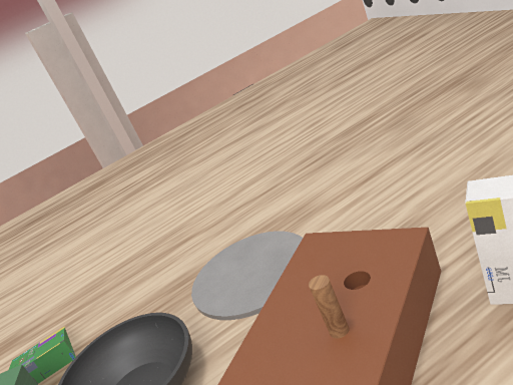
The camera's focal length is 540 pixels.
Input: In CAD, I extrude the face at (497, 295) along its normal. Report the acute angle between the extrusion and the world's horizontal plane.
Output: 0 deg
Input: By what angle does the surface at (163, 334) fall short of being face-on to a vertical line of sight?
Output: 50 deg
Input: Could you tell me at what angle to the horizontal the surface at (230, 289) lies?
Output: 0 deg
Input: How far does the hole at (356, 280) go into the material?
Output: 1.1 cm
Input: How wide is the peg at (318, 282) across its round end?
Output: 1.1 cm
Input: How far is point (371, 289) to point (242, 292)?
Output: 12.4 cm
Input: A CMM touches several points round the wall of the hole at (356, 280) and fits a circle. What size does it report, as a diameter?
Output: 1.6 cm
